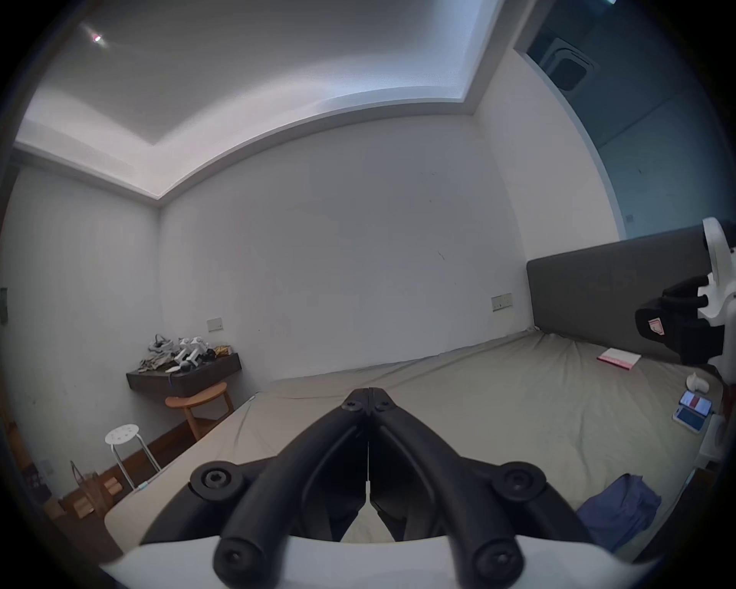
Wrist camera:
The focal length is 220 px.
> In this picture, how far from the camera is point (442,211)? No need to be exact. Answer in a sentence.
The estimated depth of point (442,211) from the camera is 138 cm.
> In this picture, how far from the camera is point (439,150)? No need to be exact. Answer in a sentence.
The estimated depth of point (439,150) from the camera is 137 cm.
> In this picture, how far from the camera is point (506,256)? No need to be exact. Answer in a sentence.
The estimated depth of point (506,256) from the camera is 135 cm.
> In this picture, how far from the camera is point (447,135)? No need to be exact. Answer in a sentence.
The estimated depth of point (447,135) from the camera is 136 cm.
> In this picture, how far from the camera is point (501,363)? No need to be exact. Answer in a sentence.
The estimated depth of point (501,363) from the camera is 98 cm.
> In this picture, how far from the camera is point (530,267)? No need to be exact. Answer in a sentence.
The estimated depth of point (530,267) from the camera is 126 cm.
